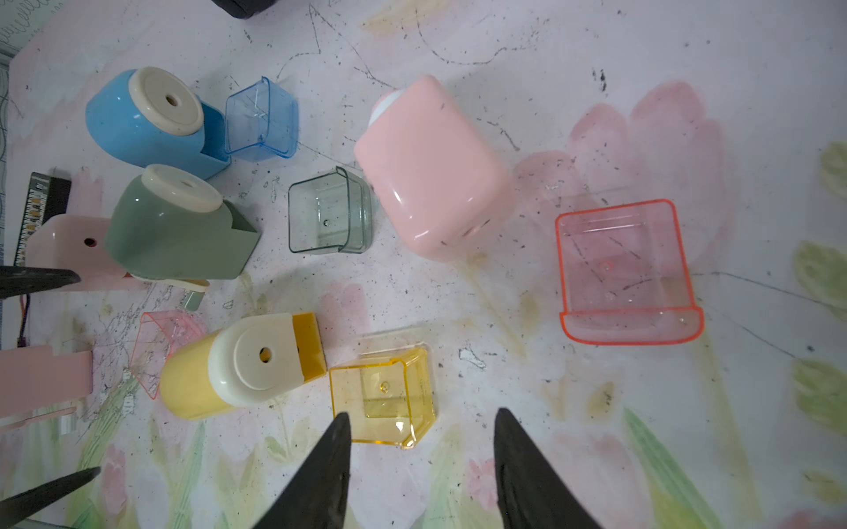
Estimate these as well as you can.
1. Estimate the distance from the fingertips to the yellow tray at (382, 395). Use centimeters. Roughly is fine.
13 centimetres.
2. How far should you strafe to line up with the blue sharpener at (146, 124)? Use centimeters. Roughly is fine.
21 centimetres left.
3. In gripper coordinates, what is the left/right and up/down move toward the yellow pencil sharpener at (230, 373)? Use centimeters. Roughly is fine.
10 centimetres left and 3 centimetres down.
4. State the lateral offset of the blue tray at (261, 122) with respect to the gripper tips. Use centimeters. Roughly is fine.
14 centimetres left.
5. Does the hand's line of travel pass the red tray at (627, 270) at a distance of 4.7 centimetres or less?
No.
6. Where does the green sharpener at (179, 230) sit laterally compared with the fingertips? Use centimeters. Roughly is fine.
17 centimetres left.
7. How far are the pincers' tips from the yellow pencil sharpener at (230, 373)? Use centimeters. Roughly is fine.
12 centimetres.
